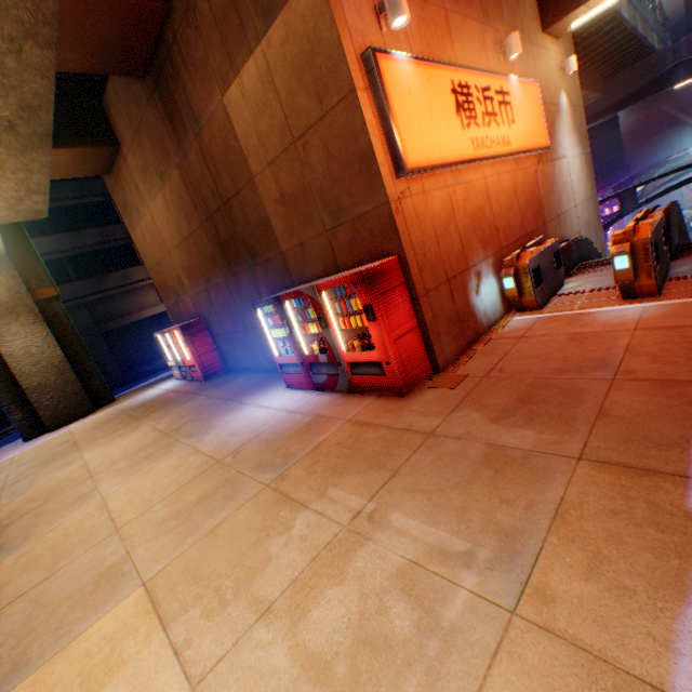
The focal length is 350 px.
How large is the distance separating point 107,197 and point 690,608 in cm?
3053

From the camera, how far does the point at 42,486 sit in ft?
23.9

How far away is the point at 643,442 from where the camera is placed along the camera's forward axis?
293 cm

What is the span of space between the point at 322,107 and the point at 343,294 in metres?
2.79

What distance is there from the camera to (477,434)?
383cm

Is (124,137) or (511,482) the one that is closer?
(511,482)

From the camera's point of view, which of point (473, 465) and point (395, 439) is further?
point (395, 439)

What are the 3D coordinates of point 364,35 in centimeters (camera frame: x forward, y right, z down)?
(488, 27, -439)

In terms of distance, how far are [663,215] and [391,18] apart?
596 centimetres

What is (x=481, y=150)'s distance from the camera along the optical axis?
6633mm

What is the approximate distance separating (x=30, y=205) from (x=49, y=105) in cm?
532

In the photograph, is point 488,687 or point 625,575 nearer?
point 488,687

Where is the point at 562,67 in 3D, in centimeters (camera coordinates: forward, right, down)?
(1052, 659, -847)

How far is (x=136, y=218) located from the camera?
12.3m

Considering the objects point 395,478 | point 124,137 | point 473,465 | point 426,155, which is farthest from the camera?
point 124,137

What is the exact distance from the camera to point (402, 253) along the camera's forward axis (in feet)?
17.3

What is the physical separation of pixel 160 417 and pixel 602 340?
981 centimetres

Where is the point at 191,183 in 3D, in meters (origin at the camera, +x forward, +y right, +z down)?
(8.66, -3.86, -4.07)

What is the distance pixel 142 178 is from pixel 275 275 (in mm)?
6416

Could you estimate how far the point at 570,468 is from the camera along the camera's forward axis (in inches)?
116

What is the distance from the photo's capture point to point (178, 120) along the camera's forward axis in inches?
312

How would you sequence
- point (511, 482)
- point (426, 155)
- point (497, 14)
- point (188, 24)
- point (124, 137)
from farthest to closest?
point (124, 137) → point (497, 14) → point (188, 24) → point (426, 155) → point (511, 482)

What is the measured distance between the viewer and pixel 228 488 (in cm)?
457
